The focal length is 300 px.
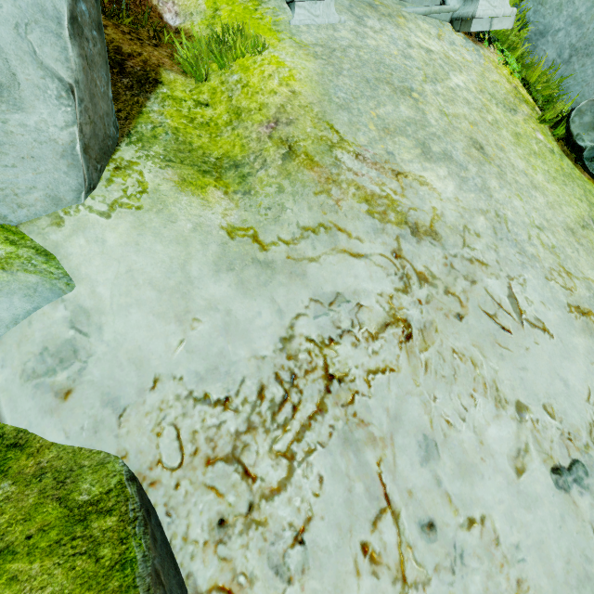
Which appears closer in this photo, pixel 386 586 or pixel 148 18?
pixel 386 586

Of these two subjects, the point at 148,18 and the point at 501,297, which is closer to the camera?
the point at 501,297

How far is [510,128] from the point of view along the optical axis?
11.7 ft

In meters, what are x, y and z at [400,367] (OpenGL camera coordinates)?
(0.74, -0.50, -2.13)

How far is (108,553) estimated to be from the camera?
4.44ft

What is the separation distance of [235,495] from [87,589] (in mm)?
710

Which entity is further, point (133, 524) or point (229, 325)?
point (229, 325)

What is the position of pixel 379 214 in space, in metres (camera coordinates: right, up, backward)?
(0.68, 0.68, -2.44)

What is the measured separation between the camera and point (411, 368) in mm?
2133

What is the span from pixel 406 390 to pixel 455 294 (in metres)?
0.87

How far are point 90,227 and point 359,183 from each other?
6.65 ft

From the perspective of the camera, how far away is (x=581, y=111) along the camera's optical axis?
3.71 m

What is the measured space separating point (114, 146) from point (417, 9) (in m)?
4.43

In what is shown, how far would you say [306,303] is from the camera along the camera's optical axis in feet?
7.06

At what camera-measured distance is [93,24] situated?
173 cm

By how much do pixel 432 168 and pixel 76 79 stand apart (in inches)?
107

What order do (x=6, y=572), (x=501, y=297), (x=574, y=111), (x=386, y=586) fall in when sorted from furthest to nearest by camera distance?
(x=574, y=111)
(x=501, y=297)
(x=386, y=586)
(x=6, y=572)

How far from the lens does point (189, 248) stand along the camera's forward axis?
210 cm

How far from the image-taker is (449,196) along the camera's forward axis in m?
2.67

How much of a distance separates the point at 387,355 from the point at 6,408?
7.77 feet

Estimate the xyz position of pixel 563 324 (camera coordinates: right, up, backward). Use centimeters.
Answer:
(221, -23, -246)

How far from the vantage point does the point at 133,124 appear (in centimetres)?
232

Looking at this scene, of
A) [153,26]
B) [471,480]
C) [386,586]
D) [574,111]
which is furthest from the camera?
[574,111]
